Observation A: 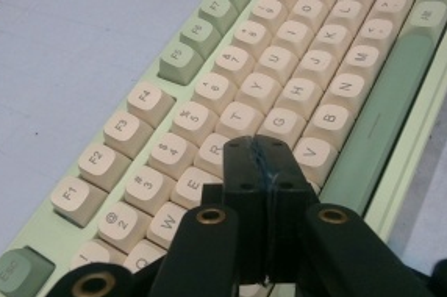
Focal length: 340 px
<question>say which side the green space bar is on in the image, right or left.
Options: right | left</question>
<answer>right</answer>
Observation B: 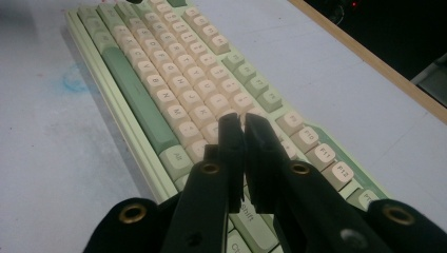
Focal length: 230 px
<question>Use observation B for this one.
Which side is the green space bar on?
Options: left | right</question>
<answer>left</answer>
